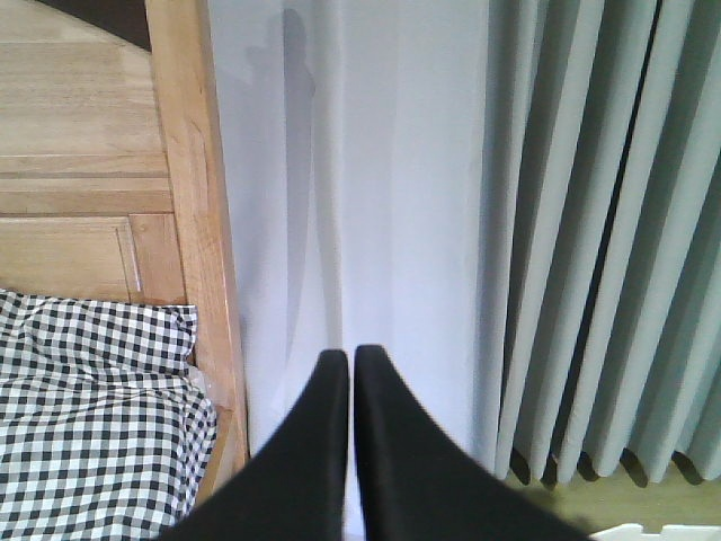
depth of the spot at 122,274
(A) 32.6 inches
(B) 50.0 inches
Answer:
A
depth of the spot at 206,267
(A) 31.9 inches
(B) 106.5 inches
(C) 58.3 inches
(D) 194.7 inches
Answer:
A
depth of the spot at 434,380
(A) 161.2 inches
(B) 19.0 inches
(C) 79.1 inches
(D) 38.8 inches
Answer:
D
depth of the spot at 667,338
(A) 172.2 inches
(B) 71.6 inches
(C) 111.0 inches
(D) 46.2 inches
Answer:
D
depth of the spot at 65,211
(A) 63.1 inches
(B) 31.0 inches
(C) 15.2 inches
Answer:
B
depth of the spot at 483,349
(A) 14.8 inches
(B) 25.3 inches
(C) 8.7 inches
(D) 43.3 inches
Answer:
D
